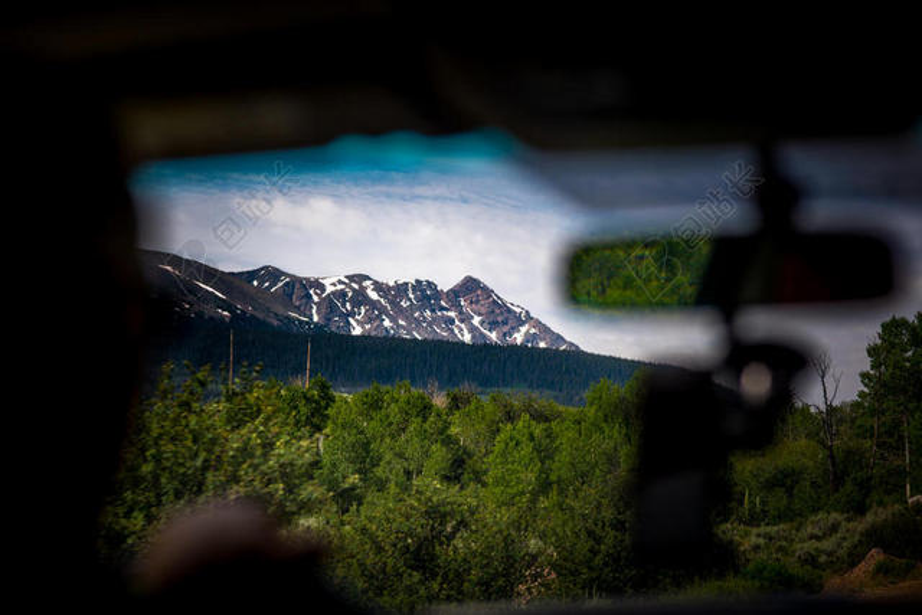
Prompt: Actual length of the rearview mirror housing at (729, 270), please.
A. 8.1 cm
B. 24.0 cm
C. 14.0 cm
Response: B.

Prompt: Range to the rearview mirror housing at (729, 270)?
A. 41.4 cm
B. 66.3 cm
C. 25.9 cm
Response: B.

